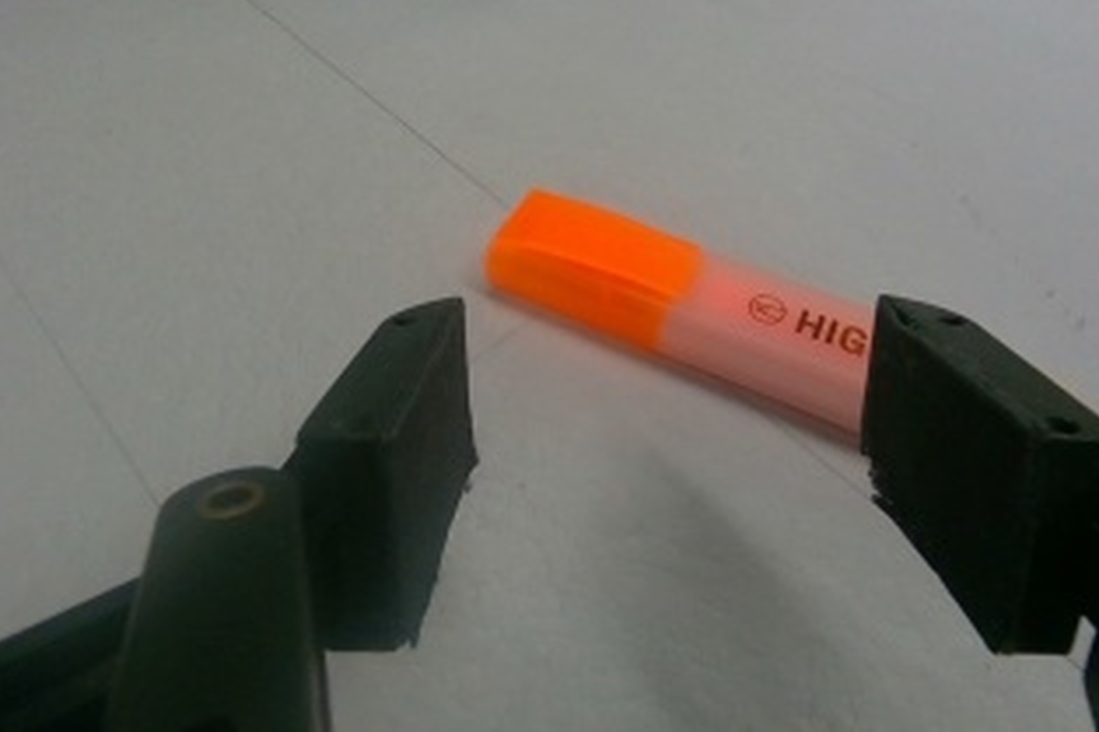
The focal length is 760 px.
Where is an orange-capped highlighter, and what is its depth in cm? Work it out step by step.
Position in the image: (768, 334)
Endpoints: (668, 354), (707, 253)
Size in the image = √((707 − 668)² + (354 − 253)²) = 108 px
Real size ≈ 2.2 cm
Distance = focal length × real size ÷ size in the image = 760 × 2.2 ÷ 108 = 15.5 cm
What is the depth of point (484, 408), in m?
0.147
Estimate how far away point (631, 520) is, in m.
0.134
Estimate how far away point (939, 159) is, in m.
0.202
